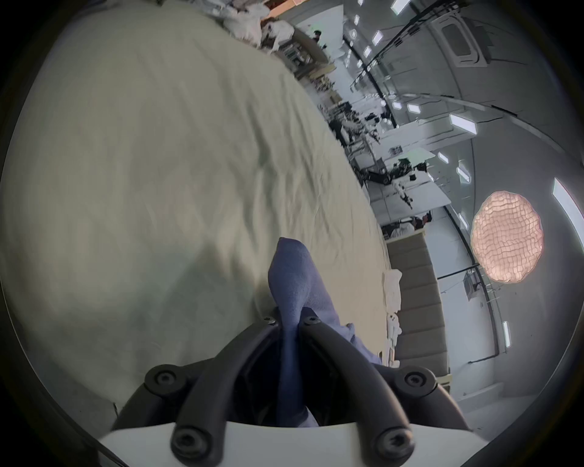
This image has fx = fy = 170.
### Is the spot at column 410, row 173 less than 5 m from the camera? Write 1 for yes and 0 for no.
1

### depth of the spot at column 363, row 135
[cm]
340.3 cm

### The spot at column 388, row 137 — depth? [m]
4.731 m

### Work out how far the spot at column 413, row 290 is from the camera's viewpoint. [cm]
97.6 cm

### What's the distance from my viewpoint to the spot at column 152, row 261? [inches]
3.6 in

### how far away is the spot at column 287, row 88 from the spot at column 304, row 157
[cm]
34.9 cm

